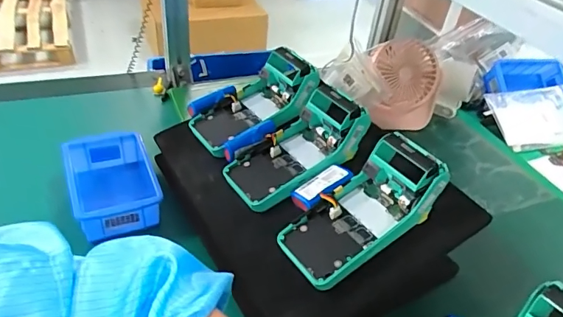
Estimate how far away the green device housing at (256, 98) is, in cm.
57.3
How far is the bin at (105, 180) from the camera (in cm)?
55.4
